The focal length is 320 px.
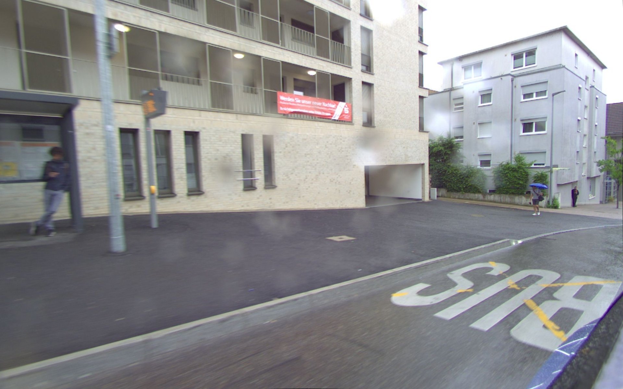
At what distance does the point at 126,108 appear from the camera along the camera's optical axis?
9912mm

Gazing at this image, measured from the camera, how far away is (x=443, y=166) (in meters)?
29.1

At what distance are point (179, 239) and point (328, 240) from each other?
348 centimetres

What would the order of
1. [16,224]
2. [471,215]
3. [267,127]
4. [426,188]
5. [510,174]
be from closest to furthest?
[16,224]
[267,127]
[471,215]
[426,188]
[510,174]

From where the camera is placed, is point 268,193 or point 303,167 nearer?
point 268,193

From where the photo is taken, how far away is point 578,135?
27.8m

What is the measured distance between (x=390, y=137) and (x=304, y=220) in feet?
35.5

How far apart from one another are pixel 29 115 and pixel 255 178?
23.4 feet

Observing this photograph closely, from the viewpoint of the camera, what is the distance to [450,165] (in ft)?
94.6

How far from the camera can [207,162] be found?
1173 centimetres

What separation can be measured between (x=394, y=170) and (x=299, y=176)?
476 inches

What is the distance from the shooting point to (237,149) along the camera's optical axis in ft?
41.2

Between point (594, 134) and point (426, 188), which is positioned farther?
point (594, 134)

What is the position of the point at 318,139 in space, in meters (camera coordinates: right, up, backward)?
(0.53, 2.37, -15.50)

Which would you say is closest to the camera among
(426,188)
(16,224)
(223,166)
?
(16,224)

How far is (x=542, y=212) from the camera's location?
61.1ft

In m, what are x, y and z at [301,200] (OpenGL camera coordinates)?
(-0.27, -0.43, -14.88)

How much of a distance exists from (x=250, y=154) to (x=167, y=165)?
131 inches

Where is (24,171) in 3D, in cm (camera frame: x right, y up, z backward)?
(-611, 40, -695)

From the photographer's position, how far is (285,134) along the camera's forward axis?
14167 mm

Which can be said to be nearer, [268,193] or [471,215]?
[268,193]

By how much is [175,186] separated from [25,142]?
440 centimetres

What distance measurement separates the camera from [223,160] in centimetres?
1218
